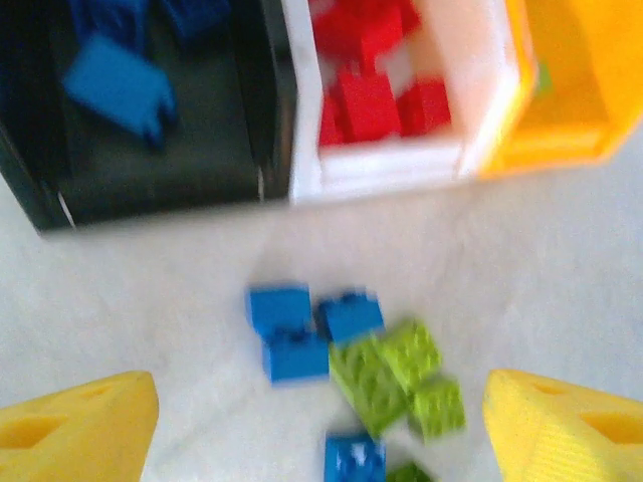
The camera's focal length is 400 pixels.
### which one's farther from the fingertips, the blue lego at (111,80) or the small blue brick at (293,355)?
blue lego

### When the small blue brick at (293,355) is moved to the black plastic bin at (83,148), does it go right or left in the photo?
left

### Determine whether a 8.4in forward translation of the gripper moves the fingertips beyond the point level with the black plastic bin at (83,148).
yes

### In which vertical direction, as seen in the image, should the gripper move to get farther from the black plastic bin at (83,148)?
down

